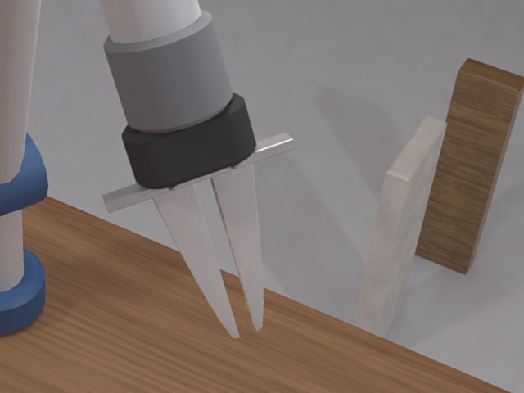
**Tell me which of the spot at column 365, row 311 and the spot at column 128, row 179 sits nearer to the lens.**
spot at column 365, row 311

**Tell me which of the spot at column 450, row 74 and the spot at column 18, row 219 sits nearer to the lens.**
spot at column 18, row 219

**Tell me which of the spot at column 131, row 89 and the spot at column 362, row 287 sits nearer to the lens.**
spot at column 131, row 89

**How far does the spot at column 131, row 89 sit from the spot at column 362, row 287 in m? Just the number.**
1.36

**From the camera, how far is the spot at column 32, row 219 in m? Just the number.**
1.09

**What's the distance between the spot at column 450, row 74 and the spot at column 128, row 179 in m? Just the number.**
0.82

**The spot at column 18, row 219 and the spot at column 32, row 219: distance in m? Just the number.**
0.15

